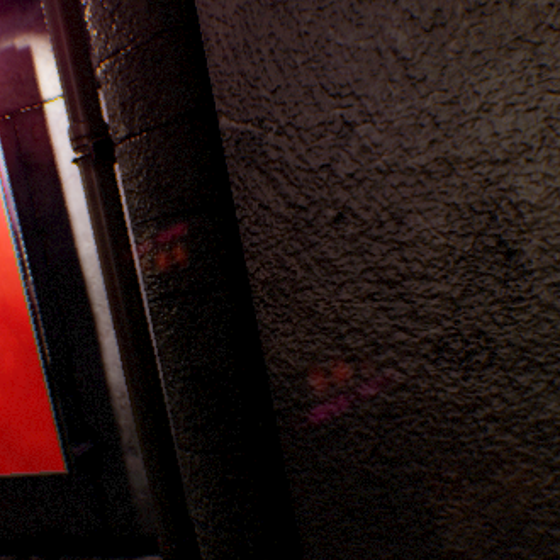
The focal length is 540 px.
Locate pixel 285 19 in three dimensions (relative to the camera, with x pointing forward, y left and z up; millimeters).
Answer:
(1980, -12, 914)

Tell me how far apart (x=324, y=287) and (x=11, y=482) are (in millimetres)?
5579

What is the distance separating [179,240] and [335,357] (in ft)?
3.27

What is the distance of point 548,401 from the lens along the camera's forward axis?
6.22 ft

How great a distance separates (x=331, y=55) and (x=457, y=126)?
0.50 m

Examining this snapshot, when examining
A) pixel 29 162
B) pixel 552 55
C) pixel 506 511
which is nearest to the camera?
pixel 552 55

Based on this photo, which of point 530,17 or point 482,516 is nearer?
point 530,17

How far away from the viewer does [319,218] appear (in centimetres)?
202

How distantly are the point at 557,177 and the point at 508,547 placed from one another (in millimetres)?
1299

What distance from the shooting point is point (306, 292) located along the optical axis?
6.76 ft

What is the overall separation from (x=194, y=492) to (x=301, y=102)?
2004 mm

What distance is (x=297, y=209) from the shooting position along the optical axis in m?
2.04

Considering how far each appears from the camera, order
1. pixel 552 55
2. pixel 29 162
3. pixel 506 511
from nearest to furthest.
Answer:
pixel 552 55 < pixel 506 511 < pixel 29 162

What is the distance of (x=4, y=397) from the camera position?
4993mm

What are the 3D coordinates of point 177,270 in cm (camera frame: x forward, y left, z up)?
(262, 51, 4)

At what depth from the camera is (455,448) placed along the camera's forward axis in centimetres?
199

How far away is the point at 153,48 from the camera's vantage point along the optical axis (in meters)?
2.51

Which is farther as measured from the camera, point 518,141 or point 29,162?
point 29,162

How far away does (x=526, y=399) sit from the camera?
1.91 metres

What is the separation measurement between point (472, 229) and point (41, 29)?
494 cm

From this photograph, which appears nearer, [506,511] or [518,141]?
[518,141]

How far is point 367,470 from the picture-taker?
2.07 metres

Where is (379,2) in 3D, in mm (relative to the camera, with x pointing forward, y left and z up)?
(1900, -323, 921)
